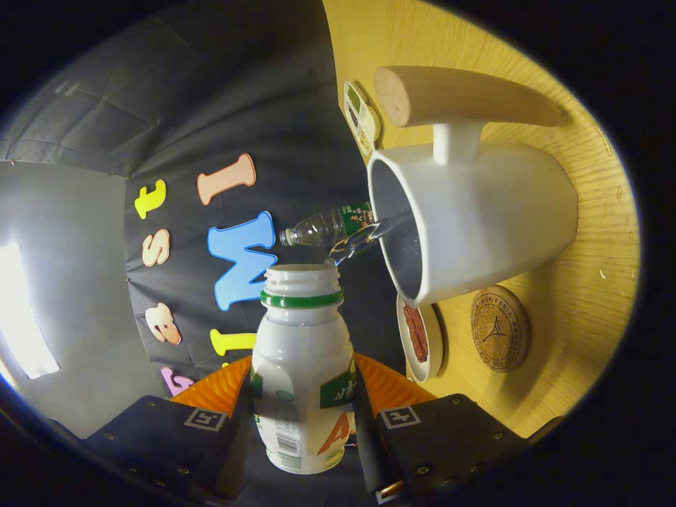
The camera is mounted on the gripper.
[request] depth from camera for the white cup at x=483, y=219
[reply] 6.5 centimeters
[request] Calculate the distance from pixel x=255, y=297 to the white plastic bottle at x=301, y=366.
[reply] 75.3 centimeters
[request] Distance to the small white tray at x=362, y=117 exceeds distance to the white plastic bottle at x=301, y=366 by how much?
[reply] 27.7 centimeters
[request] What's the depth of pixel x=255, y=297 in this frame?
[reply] 77.6 centimeters
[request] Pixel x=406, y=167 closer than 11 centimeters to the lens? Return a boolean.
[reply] True
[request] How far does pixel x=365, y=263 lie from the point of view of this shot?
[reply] 72.7 centimeters
